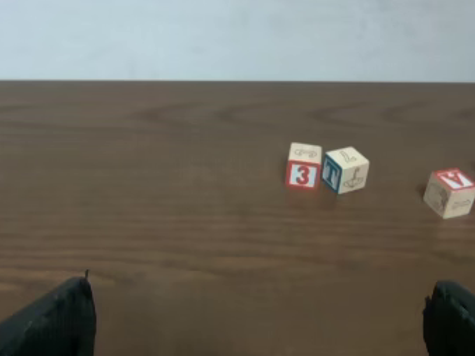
* **width (the wooden block at (347, 165)):** 4 centimeters.
* **the wooden block at (347, 165) range from camera:** 40 centimeters.
